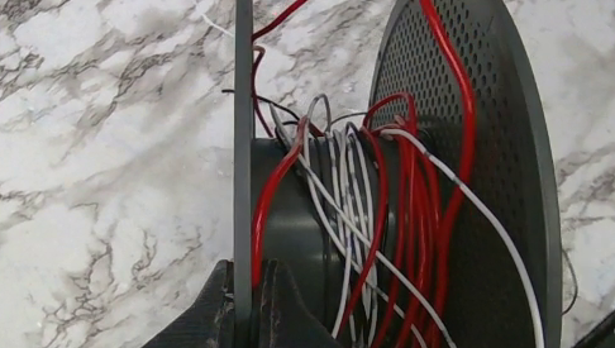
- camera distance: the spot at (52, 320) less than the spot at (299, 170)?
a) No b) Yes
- a
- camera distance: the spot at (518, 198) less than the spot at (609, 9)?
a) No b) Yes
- b
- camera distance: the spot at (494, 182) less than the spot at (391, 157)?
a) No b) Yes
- b
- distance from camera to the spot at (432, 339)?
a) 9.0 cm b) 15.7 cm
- b
